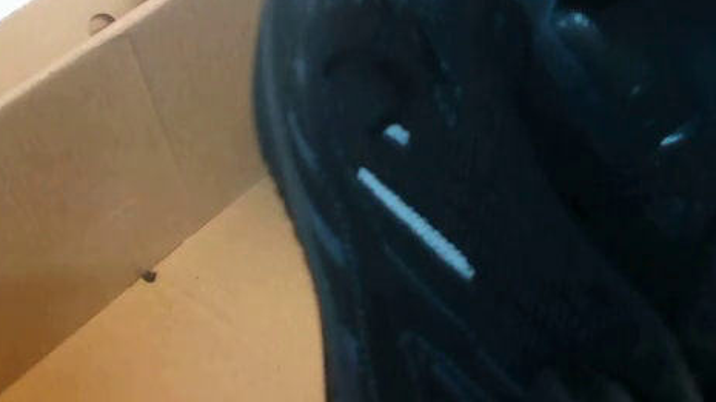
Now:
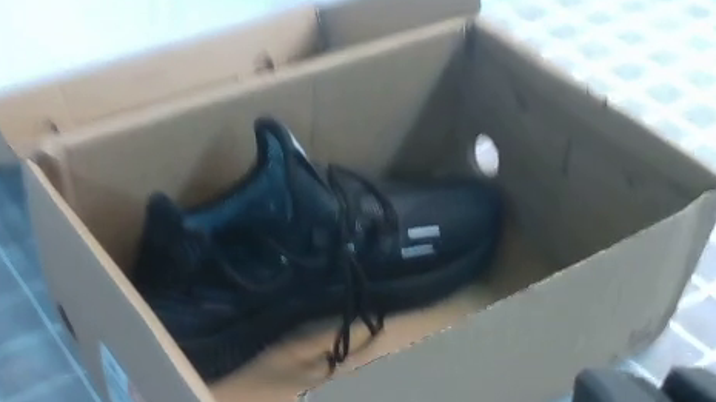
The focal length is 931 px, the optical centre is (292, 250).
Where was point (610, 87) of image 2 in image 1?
out of view
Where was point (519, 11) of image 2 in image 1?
out of view
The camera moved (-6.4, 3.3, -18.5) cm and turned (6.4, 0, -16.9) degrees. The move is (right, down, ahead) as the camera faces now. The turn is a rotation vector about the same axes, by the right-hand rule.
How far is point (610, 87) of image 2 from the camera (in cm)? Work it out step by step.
In image 1: out of view, so can't triangulate
Depth ≈ 84.4 cm
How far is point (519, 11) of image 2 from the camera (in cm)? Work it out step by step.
In image 1: out of view, so can't triangulate
Depth ≈ 94.8 cm
